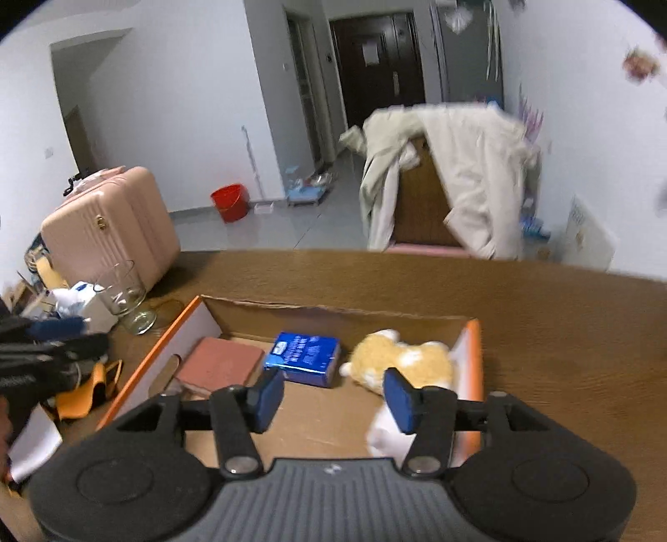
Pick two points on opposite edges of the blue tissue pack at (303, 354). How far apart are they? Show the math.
True size ≈ 5.5 cm
Edges: (298, 382), (307, 334)
Size in pixels = √((307 − 298)² + (382 − 334)²) = 49 px
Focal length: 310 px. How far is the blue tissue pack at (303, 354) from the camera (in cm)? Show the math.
Depth = focal length × true size / size in pixels = 310 × 5.5 / 49 = 34.8 cm
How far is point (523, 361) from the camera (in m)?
0.299
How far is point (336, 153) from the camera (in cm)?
382.9
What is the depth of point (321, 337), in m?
0.344
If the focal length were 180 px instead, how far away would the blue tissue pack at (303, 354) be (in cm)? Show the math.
Depth = focal length × true size / size in pixels = 180 × 5.5 / 49 = 20.2 cm
